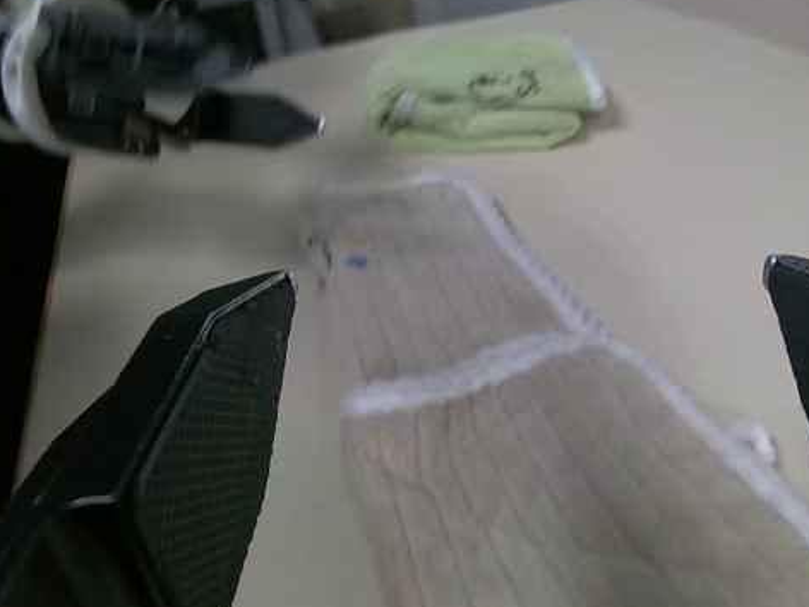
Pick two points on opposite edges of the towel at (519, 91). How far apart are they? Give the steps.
Physical size ≈ 16.2 cm
Opposite edges: (369, 96), (604, 89)
Size in the image = √((604 − 369)² + (96 − 89)²) = 235 px
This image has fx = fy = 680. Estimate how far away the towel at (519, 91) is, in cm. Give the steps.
Depth = focal length × physical size ÷ size in the image = 680 × 16.2 ÷ 235 = 46.9 cm
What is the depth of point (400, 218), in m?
0.399
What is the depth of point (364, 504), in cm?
23.8
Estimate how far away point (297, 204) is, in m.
0.428
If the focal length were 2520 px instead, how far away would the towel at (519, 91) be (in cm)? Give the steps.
Depth = focal length × physical size ÷ size in the image = 2520 × 16.2 ÷ 235 = 173.7 cm
